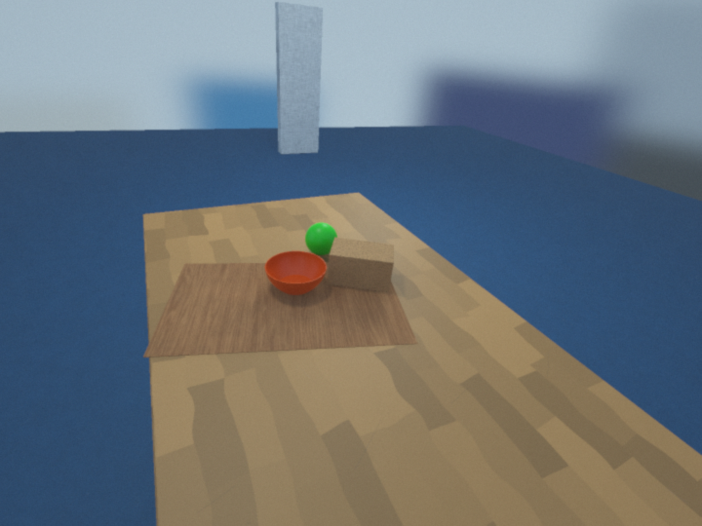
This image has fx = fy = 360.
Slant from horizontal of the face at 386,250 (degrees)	0 degrees
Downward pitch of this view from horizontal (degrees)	31 degrees
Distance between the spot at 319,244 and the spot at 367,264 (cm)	13.5 centimetres
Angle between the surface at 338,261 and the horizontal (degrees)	89 degrees
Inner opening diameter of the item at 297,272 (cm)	11.1 centimetres
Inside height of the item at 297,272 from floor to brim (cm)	4.1 centimetres
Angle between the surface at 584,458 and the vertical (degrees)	90 degrees
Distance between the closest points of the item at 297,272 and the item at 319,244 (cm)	4.6 centimetres
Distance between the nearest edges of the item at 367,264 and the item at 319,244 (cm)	2.3 centimetres
